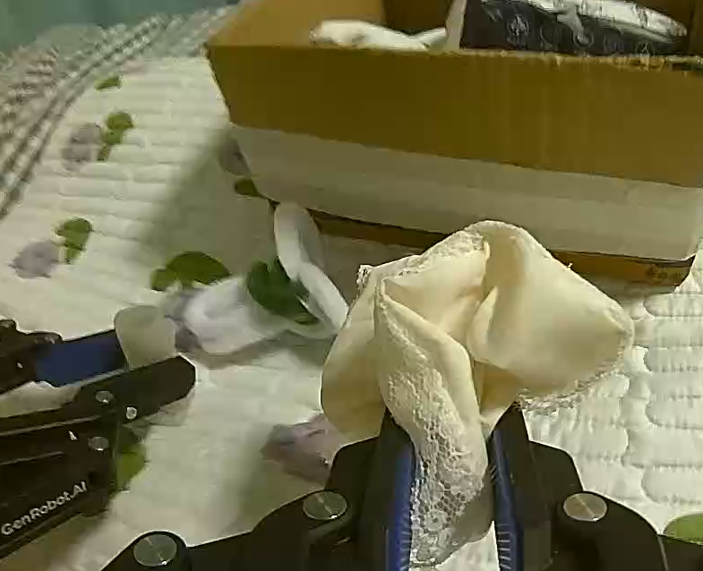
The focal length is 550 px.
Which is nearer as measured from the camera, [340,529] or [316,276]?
[340,529]

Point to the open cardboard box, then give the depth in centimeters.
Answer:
(480,105), 17.9 centimeters

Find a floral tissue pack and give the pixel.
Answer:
(570, 20)

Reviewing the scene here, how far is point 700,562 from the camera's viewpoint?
0.058 meters

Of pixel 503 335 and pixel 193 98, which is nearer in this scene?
pixel 503 335

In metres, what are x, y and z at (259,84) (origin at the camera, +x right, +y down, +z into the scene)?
(-0.040, -0.082, 0.217)

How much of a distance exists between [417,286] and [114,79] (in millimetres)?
419

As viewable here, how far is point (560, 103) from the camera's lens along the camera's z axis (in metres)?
0.165

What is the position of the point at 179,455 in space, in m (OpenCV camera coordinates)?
(-0.073, 0.069, 0.214)

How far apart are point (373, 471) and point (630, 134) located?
14.3 centimetres

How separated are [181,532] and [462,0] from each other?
0.831 feet

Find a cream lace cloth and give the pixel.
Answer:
(480,328)

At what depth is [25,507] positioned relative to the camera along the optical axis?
0.131 metres

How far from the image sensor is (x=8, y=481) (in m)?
0.138

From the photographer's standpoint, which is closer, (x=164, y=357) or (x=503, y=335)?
(x=503, y=335)

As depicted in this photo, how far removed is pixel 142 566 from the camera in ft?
0.214

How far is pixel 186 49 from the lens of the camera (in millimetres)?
464

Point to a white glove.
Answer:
[364, 33]

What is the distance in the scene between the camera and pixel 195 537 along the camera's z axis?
0.182 meters

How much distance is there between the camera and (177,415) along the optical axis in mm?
232

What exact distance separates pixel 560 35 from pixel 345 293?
0.159 m
